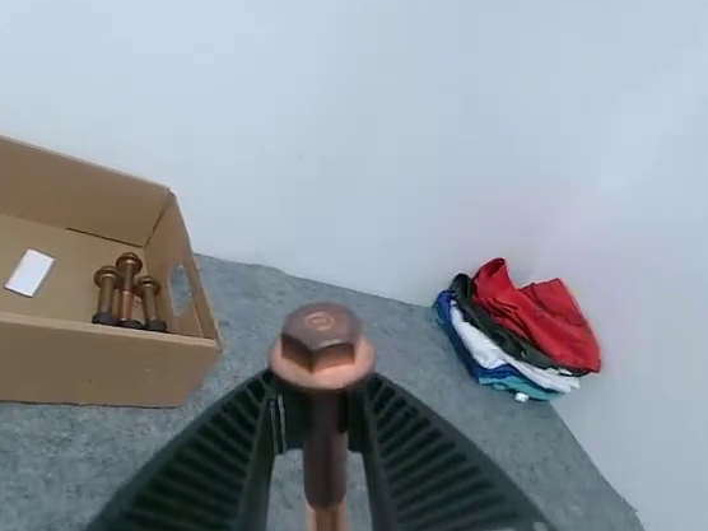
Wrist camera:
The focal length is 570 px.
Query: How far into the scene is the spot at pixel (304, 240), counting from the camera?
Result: 62.7 centimeters
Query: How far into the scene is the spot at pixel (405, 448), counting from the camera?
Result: 9.8 centimeters
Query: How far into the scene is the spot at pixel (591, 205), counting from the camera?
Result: 79.1 centimeters
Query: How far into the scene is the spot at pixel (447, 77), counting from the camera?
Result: 57.5 centimeters
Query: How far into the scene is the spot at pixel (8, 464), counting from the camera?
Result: 31.0 centimeters
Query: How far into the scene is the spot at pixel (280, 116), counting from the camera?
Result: 52.6 centimeters
